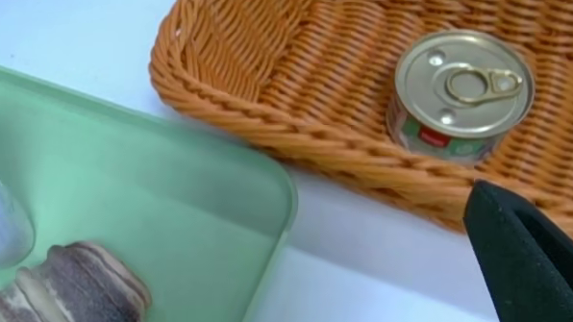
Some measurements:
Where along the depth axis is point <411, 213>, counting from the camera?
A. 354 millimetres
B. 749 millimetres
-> A.
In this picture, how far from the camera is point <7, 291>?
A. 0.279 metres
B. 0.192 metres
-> A.
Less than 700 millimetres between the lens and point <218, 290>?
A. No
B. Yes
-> B.
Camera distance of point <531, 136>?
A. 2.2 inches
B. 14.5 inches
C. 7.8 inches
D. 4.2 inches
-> B.
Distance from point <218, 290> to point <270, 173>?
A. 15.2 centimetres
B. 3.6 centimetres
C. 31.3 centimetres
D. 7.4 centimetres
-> D.
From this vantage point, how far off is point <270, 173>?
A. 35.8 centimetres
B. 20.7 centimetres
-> A.
